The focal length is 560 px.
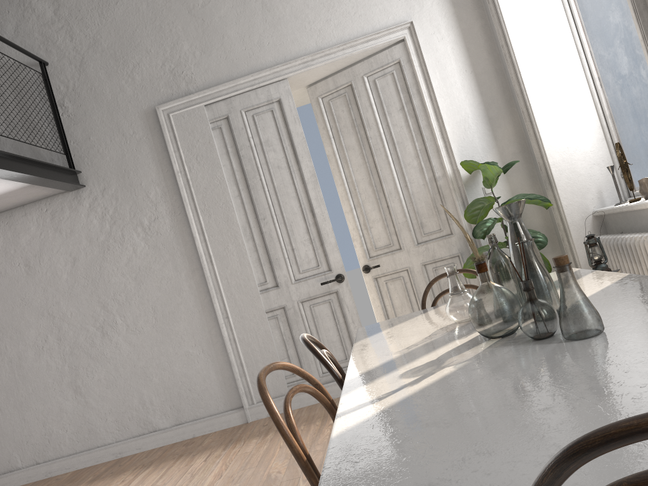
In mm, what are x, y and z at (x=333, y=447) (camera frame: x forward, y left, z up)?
(1153, -20, -411)

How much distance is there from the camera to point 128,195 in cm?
509

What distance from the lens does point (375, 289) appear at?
5252mm

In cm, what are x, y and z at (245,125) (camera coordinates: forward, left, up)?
(500, 70, 109)

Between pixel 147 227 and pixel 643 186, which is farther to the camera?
pixel 147 227

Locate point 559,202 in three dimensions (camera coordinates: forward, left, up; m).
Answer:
(4.39, -1.84, 0.36)

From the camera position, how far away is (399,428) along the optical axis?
1.15m

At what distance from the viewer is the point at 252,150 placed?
16.4 ft

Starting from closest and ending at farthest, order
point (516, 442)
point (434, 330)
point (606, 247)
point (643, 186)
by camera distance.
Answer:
1. point (516, 442)
2. point (434, 330)
3. point (643, 186)
4. point (606, 247)

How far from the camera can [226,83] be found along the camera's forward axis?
4950 millimetres

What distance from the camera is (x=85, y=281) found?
5126mm

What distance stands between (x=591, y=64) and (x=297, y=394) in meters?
3.57

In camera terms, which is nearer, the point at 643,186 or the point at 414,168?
the point at 643,186

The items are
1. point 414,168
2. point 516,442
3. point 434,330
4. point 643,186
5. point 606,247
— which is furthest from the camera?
point 414,168

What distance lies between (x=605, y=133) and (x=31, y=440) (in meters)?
5.60

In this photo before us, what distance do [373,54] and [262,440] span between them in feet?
11.2

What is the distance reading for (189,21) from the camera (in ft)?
16.5

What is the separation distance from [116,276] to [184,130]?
146cm

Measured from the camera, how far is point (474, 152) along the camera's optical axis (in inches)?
189

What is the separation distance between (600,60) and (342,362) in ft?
10.3

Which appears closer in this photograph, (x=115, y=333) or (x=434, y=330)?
(x=434, y=330)

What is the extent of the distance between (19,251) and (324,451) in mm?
3480

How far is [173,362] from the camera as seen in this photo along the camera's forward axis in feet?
16.6
